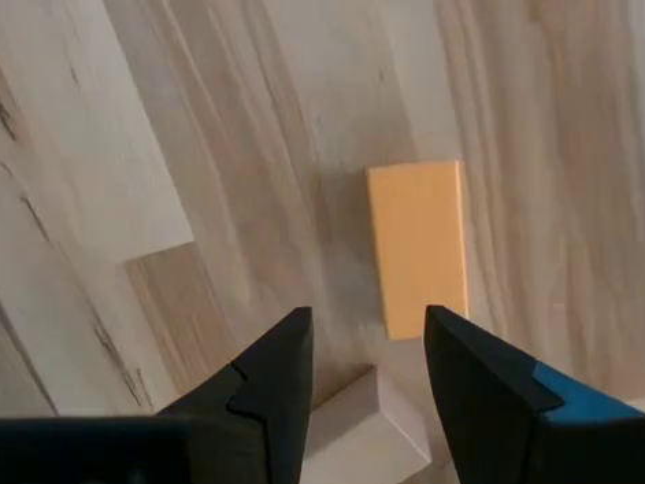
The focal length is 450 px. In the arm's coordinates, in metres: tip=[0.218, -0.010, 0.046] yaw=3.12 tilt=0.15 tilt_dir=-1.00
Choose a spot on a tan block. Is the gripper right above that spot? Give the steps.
Tan block: at (356, 418)
Going straight down, the gripper lands at: (372, 270)
Gap right in the picture ≈ -0.005 m
Gap up in the picture ≈ -0.054 m
Picture right, in the arm's axes = (cos(yaw), sin(yaw)) = (cos(3.12), sin(3.12)) = (-1.000, 0.022)
Picture up, in the arm's axes = (-sin(yaw), cos(yaw)) = (-0.022, -1.000)
Move = gap right · picture right + gap up · picture up = -0.005 · (-1.000, 0.022) + (-0.054) · (-0.022, -1.000) = (0.006, 0.054) m
New position = tip + move = (0.218, -0.010) + (0.006, 0.054) = (0.224, 0.044) m
Length of the move = √(0.006² + 0.054²) = 0.054 m
Lined up (within 0.02 m)? 0.054 ≥ 0.02, so no
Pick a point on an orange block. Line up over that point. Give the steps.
Orange block: at (416, 247)
Going straight down, the gripper lands at: (372, 270)
Gap right in the picture ≈ 0.015 m
Gap up in the picture ≈ 0.008 m
Picture right, in the arm's axes = (cos(yaw), sin(yaw)) = (cos(3.12), sin(3.12)) = (-1.000, 0.022)
Picture up, in the arm's axes = (-sin(yaw), cos(yaw)) = (-0.022, -1.000)
Move = gap right · picture right + gap up · picture up = 0.015 · (-1.000, 0.022) + 0.008 · (-0.022, -1.000) = (-0.015, -0.008) m
New position = tip + move = (0.218, -0.010) + (-0.015, -0.008) = (0.203, -0.018) m
Length of the move = √((-0.015)² + (-0.008)²) = 0.017 m
Lined up already (within 0.02 m)? 0.017 < 0.02, so yes
